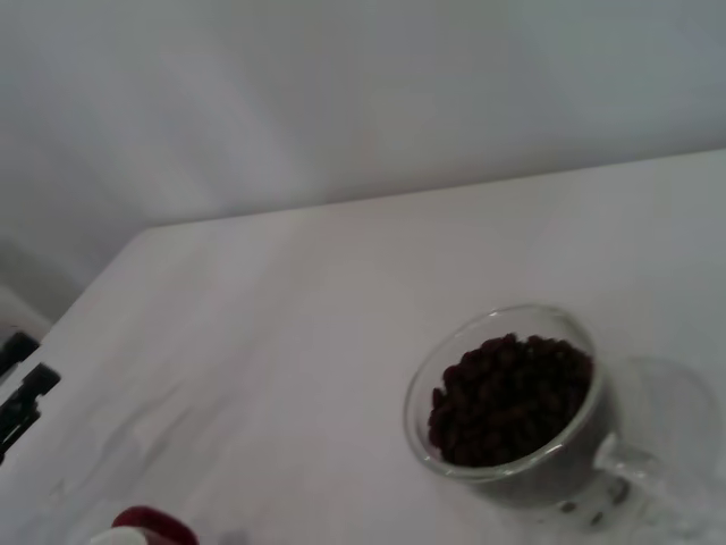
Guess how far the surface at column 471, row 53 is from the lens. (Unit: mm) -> 489
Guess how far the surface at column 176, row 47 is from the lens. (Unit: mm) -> 624
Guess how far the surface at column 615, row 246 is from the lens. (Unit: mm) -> 410
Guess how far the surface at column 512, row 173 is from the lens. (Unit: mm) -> 552
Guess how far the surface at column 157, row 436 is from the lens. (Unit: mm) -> 558
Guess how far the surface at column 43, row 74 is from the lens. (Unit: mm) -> 746
